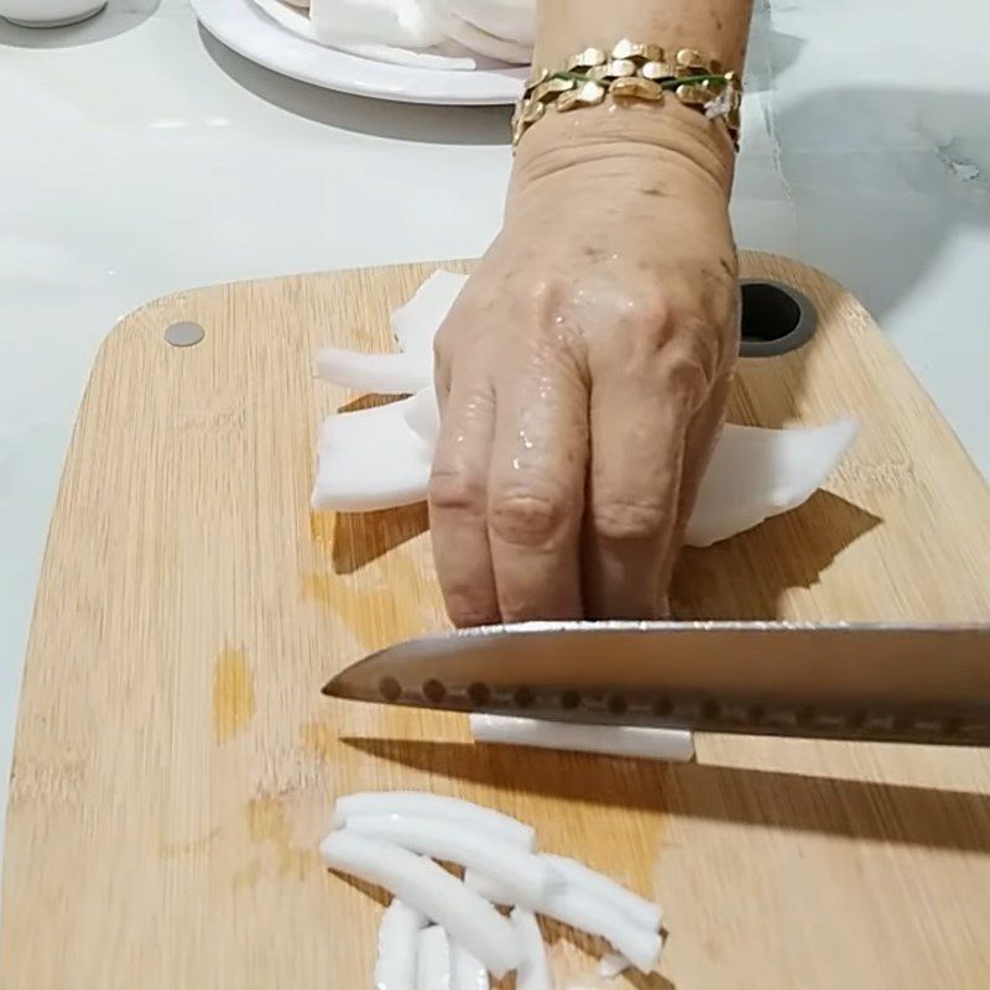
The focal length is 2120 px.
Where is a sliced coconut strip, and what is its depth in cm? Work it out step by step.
Pixel: (584, 738)
Edges: (470, 725), (693, 748)
Span in pixels = √((693 − 470)² + (748 − 725)²) = 224 px
True span ≈ 5.8 cm
Depth = focal length × true span / span in pixels = 2120 × 5.8 / 224 = 54.9 cm
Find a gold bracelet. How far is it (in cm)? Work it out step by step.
Pixel: (631, 84)
Edges: (527, 87), (738, 82)
Span in pixels = √((738 − 527)² + (87 − 82)²) = 211 px
True span ≈ 6.1 cm
Depth = focal length × true span / span in pixels = 2120 × 6.1 / 211 = 61.3 cm
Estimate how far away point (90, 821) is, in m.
0.539
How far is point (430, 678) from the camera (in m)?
0.549
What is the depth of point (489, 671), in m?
0.544
